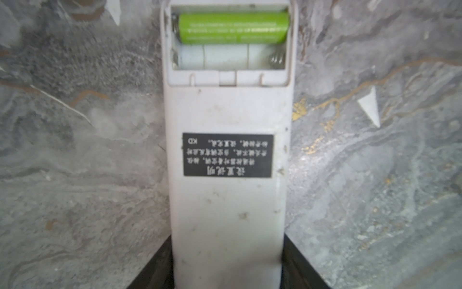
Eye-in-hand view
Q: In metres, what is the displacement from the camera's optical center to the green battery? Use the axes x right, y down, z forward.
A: (-0.009, -0.044, 0.063)
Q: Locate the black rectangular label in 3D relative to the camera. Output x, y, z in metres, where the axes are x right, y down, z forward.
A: (0.002, 0.003, 0.067)
